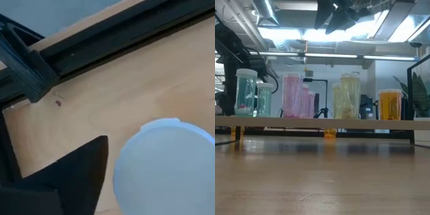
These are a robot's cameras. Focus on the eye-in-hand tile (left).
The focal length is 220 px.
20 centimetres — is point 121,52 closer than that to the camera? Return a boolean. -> True
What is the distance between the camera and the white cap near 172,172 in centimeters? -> About 7.7 centimetres.
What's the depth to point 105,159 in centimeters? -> About 9.9 centimetres.
